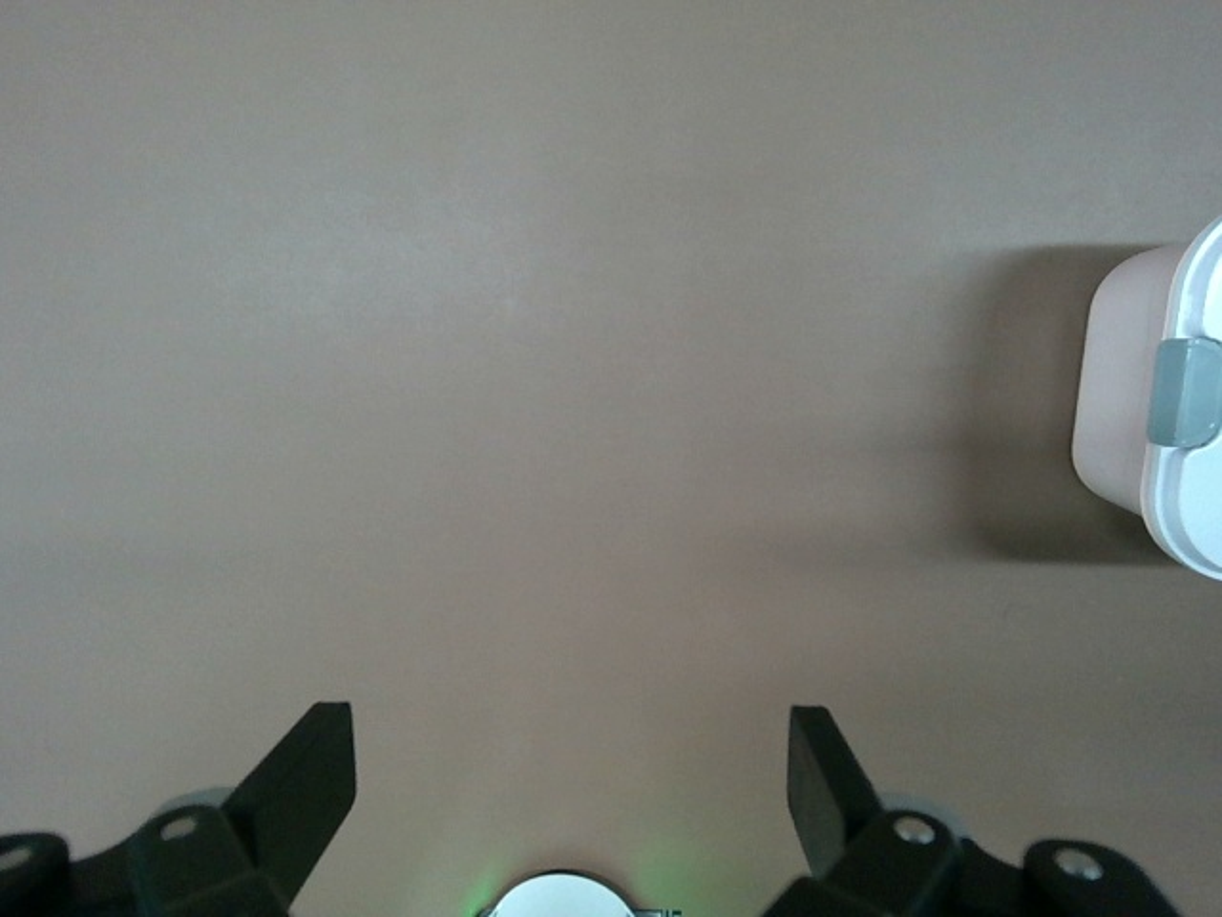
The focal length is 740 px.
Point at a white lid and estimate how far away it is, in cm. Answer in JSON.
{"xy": [1180, 476], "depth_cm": 45.1}
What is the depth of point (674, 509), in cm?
62.8
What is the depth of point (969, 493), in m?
0.616
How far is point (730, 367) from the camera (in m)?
0.605
